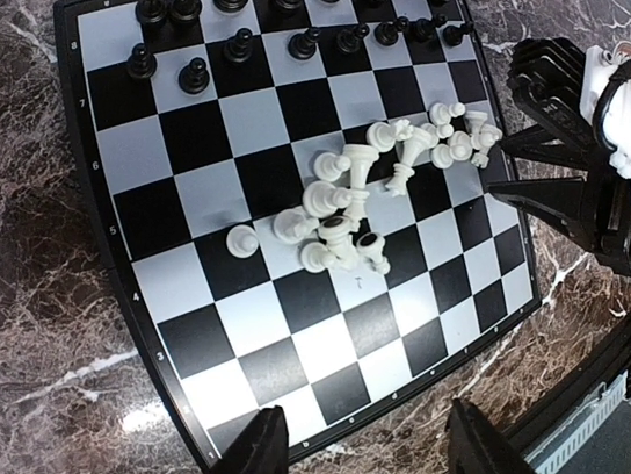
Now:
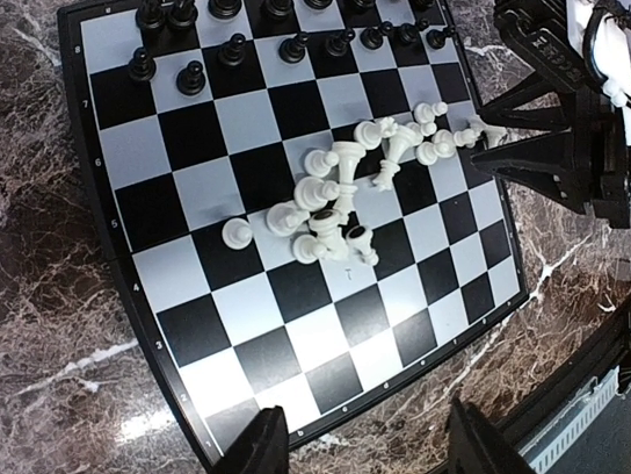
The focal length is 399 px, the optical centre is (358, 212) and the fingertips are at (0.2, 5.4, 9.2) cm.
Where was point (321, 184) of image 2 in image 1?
[332, 191]
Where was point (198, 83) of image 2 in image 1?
[202, 81]
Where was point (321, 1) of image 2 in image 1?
out of view
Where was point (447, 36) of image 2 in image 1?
[464, 33]
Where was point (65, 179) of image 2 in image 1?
[62, 182]
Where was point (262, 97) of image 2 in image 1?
[270, 95]
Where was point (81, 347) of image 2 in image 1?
[80, 356]
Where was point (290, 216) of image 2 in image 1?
[298, 225]
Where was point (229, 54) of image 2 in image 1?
[234, 49]
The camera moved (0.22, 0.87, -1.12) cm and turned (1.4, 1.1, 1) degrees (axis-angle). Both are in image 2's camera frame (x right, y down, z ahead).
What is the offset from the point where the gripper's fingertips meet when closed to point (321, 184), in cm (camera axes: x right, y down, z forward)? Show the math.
In image 1: (332, 191)
Lens distortion: small
Without the rotation = (332, 191) rotated by (-1.4, -1.1, -1) degrees = (324, 201)
Disparity in y = 201 - 184 = 17 px
Pixels from centre = 201 - 212 = -11 px
Depth = (focal length * move down - pixels from centre * move ahead) / disparity = (399 * 0.87 - (-11) * (-1.12)) / 17 = (347.13 - 12.32) / 17 = 334.81 / 17 = 19.7 cm
Right of the camera = (x - centre x) * depth / focal length = (321 - 358) * 19.7 / 399 = -1.8 cm
Down from the camera = (y - centre y) * depth / focal length = (184 - 212) * 19.7 / 399 = -1.4 cm
From the fingertips = (right, down, depth) - fingertips = (-1.8, -1.4, 19.7) - (0.2, 5.4, 9.2) = (-2.0, -6.8, 10.5) cm
Would the fingertips close on that exact spot? no
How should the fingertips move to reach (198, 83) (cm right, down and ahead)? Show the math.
In image 1: (202, 81)
Lens distortion: noticeable, but triangulation still works here
Without the rotation = (202, 81) rotated by (-1.4, -1.1, -1) degrees = (192, 94)
Disparity in y = 94 - 83 = 11 px
Pixels from centre = 94 - 212 = -118 px
Depth = (focal length * move down - pixels from centre * move ahead) / disparity = (399 * 0.87 - (-118) * (-1.12)) / 11 = (347.13 - 132.16) / 11 = 214.97 / 11 = 19.5 cm
Right of the camera ~ -8.6 cm
Down from the camera ~ -7.0 cm
From the fingertips = (right, down, depth) - fingertips = (-8.6, -7.0, 19.5) - (0.2, 5.4, 9.2) = (-8.8, -12.4, 10.3) cm
Would the fingertips close on that exact spot? no
